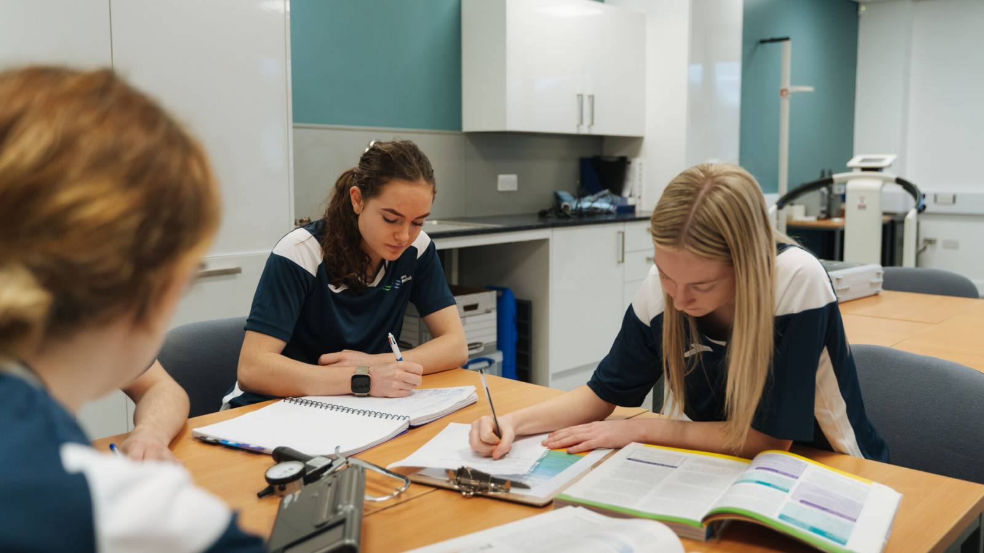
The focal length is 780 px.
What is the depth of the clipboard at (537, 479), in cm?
115.4
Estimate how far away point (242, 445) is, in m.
1.311
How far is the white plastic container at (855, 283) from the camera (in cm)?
300.2
